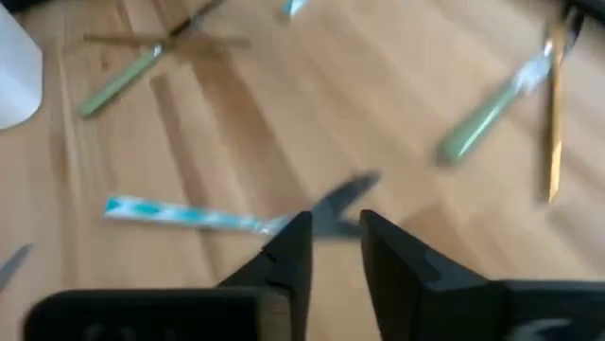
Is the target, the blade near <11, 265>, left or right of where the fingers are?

Left, that's it.

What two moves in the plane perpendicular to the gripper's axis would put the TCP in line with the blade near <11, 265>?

The in-plane displacement from the gripper axis to the blade near <11, 265> amounts to 23.4 centimetres left and 9.2 centimetres down.

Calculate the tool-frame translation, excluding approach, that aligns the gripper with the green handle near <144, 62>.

Move the gripper 18.6 centimetres left and 4.9 centimetres up.

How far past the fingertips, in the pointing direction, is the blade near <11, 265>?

9.3 centimetres forward.

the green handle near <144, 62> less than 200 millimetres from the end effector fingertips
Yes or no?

no

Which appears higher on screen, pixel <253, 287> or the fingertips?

In the shot, the fingertips appear higher than pixel <253, 287>.

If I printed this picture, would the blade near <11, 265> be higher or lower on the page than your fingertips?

In the picture, the blade near <11, 265> appears lower than the fingertips.

